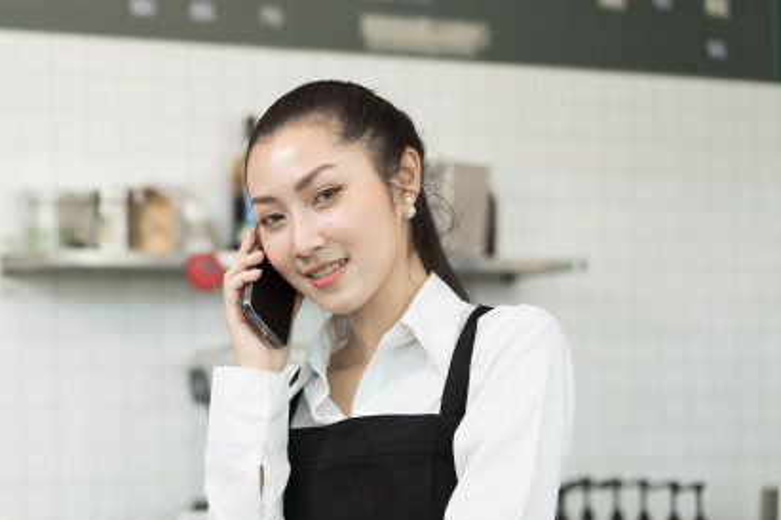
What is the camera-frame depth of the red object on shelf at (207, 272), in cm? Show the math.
Edge pixels: (184, 271), (225, 271)
True size parallel to the image plane ≈ 10.3 cm
Apparent size = 225 - 184 = 41 px
Focal length ≈ 1300 px
Depth = focal length × true size / apparent size = 1300 × 10.3 / 41 = 326.6 cm
